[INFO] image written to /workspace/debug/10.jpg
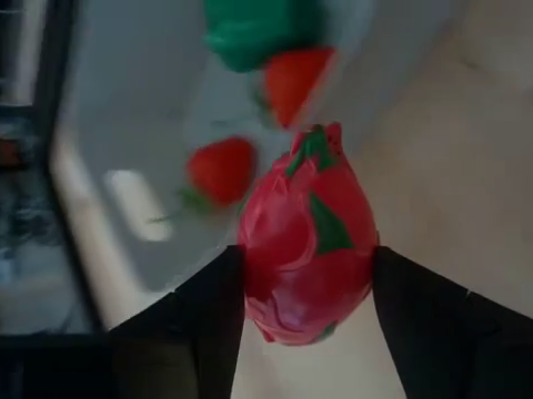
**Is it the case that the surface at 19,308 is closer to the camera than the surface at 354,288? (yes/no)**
No.

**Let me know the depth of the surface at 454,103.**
142 mm.

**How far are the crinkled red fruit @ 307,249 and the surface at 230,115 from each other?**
160 mm.

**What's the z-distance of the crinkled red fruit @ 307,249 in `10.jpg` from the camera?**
91 mm.

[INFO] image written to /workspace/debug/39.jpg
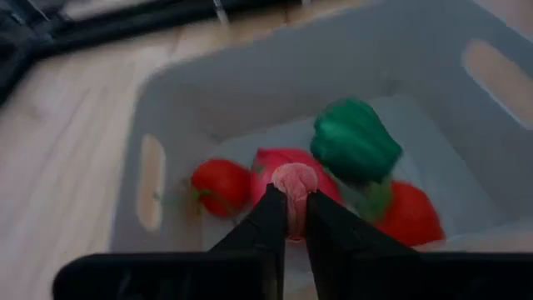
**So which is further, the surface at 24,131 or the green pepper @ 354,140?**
The surface at 24,131.

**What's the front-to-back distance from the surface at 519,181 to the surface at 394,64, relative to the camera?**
60 mm.

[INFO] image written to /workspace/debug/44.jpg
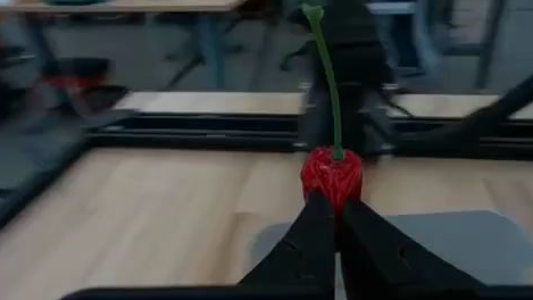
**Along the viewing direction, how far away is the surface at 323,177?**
109 mm.

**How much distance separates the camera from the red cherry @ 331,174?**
109 mm.

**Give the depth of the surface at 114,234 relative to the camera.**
407 mm.

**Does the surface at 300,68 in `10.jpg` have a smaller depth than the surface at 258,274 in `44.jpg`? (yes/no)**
No.

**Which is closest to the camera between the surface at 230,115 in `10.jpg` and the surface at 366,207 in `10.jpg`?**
The surface at 366,207 in `10.jpg`.

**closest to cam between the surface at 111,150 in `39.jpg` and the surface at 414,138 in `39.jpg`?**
The surface at 414,138 in `39.jpg`.

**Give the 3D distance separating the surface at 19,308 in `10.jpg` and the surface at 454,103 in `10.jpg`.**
4711 mm.

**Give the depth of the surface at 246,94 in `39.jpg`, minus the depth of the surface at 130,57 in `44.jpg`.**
-3078 mm.

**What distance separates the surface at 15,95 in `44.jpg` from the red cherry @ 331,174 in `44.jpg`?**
3523 mm.

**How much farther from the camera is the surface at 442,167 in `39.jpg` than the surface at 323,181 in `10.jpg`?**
84 mm.

